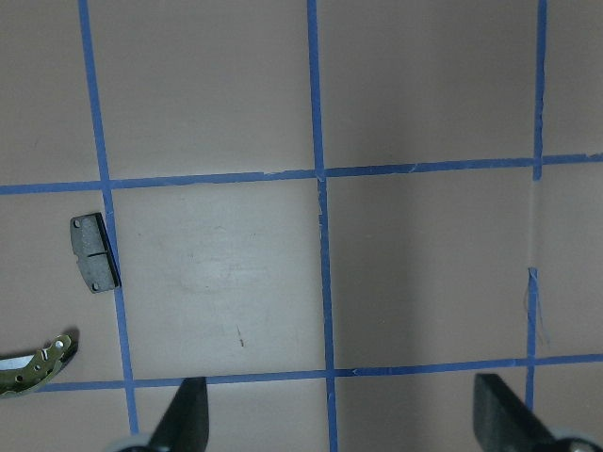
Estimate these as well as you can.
How much distance separates the camera from the surface at column 251, row 72, in centimeters?
46.9 centimetres

Please estimate how far the surface at column 511, row 70 lies from the surface at column 389, row 250. In centimeters, please.
23.5 centimetres

What's the depth to the surface at column 110, row 89, in centimeters?
47.0 centimetres

how far away is the surface at column 204, row 134 from the surface at column 110, row 89
In centimeters, please.
11.0 centimetres

Measure the straight-line distance from the surface at column 251, row 72 to the surface at column 396, row 262. In centimeters, please.
26.5 centimetres

